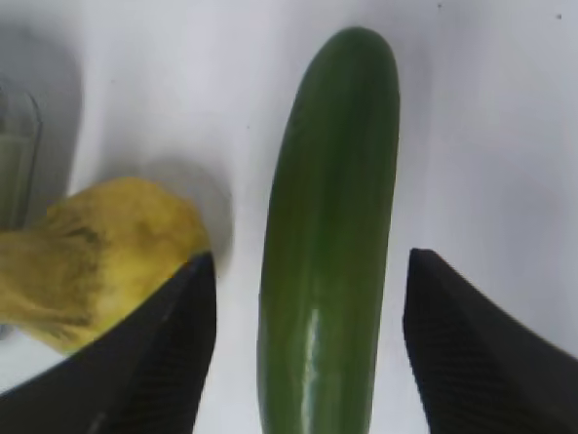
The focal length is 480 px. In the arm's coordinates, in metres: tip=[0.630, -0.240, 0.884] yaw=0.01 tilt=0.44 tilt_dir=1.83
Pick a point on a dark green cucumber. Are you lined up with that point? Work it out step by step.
Dark green cucumber: pixel (329, 210)
Where the gripper would land: (322, 254)
Offset right in the picture ≈ 0.003 m
Offset up in the picture ≈ 0.015 m
Picture right, in the arm's axes = (cos(yaw), sin(yaw)) = (cos(0.01), sin(0.01)) = (1.000, 0.010)
Picture up, in the arm's axes = (-sin(yaw), cos(yaw)) = (-0.010, 1.000)
Move = offset right × picture right + offset up × picture up = 0.003 × (1.000, 0.010) + 0.015 × (-0.010, 1.000) = (0.003, 0.015) m
Target = tip + move = (0.630, -0.240) + (0.003, 0.015) = (0.633, -0.225) m
Length of the move = √(0.003² + 0.015²) = 0.015 m
Lined up (within 0.02 m)? 0.015 < 0.02, so yes
